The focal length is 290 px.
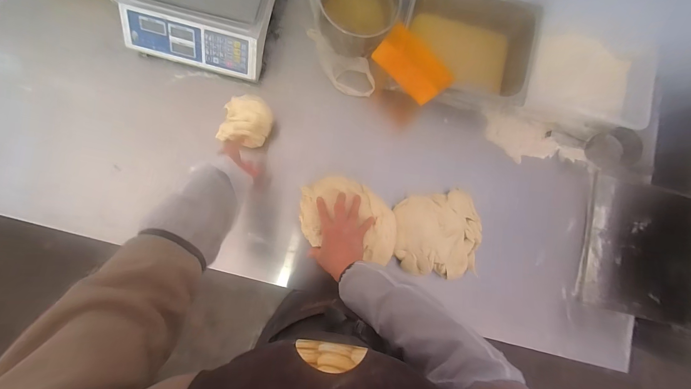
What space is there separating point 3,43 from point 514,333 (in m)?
1.523

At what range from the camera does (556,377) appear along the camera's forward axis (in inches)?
58.51

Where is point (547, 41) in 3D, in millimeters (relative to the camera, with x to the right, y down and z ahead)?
(512, -390, 738)

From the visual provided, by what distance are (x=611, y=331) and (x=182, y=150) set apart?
1203 millimetres

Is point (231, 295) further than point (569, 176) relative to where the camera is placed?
Yes

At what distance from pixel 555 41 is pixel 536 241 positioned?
0.517 metres

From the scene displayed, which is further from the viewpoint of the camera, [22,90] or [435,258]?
[22,90]

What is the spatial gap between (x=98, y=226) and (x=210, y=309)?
82.9cm

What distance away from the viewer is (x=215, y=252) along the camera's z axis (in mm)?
454

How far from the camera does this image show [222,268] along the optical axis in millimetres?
1014

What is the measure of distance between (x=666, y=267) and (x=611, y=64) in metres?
0.549

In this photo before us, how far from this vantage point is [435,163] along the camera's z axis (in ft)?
2.823

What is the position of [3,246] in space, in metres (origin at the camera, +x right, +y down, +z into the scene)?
(-1.678, 0.257, 1.428)

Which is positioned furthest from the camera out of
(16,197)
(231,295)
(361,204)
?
(231,295)

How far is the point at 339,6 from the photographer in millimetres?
766

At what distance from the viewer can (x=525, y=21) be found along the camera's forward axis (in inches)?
28.32

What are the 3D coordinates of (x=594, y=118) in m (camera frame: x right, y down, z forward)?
(0.652, -0.200, 0.762)

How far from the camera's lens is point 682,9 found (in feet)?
2.893

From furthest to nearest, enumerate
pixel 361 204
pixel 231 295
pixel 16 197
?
pixel 231 295 > pixel 16 197 > pixel 361 204

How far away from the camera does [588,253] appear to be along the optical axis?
75.9 centimetres

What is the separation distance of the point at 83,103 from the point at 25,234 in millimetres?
1153

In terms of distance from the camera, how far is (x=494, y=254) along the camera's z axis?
79.4 centimetres

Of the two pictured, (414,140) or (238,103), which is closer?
(238,103)
